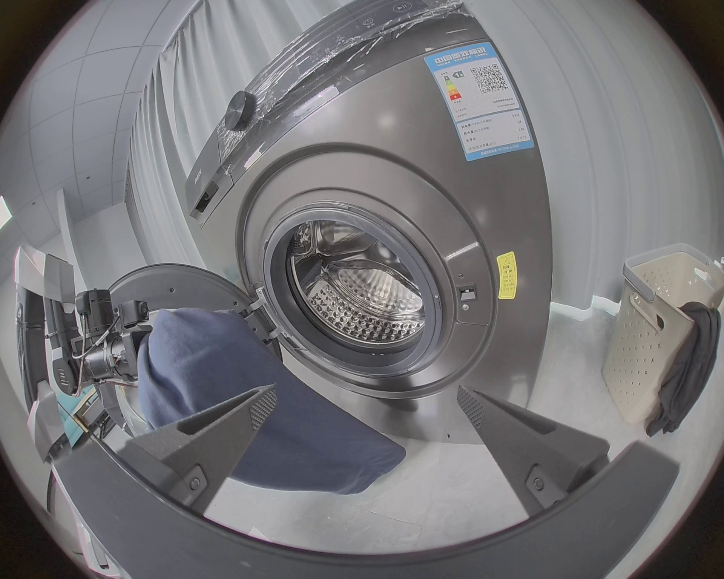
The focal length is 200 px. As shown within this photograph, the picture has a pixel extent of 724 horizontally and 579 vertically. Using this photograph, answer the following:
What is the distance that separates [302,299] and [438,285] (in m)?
0.323

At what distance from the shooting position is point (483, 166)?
0.141 meters

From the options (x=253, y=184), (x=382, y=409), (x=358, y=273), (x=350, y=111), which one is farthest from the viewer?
(x=358, y=273)

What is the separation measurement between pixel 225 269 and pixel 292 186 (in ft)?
0.965

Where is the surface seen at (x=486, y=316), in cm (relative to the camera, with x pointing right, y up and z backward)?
(15.2, -3.5, -21.5)

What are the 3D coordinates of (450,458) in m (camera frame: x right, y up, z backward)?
(0.226, -0.437, -0.374)

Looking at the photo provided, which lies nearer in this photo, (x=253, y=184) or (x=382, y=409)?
(x=253, y=184)

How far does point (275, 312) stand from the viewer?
1.285 ft

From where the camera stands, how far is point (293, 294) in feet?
1.402

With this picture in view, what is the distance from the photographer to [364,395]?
413 mm

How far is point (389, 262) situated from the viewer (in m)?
0.553

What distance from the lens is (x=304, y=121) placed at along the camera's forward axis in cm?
17.5

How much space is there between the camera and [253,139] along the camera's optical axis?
0.674 ft

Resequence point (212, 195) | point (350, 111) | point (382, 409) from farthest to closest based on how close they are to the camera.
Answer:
point (382, 409)
point (212, 195)
point (350, 111)

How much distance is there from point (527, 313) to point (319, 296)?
55.9 centimetres

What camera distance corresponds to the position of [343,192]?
0.218m

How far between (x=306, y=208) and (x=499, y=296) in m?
0.258

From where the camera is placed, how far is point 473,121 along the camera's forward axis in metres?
0.124

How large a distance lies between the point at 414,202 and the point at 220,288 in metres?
0.370

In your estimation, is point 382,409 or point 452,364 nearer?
point 452,364

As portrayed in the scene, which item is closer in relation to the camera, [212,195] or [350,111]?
[350,111]

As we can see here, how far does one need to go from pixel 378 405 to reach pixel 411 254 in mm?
373

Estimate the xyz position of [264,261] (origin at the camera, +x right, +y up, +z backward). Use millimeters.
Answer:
(-174, 48, -325)
